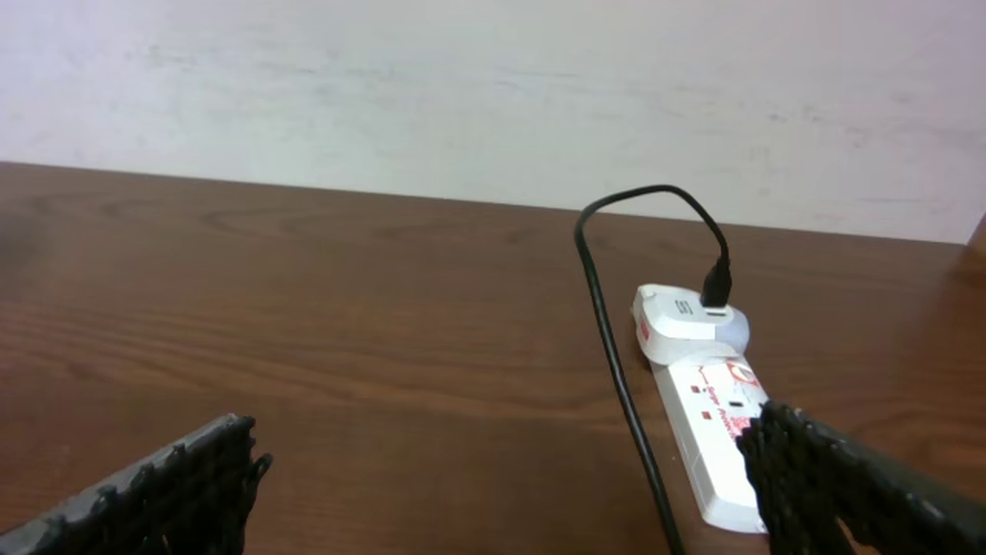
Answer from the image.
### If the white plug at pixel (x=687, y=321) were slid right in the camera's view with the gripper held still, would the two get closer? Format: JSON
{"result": "no"}

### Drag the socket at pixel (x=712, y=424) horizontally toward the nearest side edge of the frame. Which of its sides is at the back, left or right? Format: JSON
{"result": "left"}

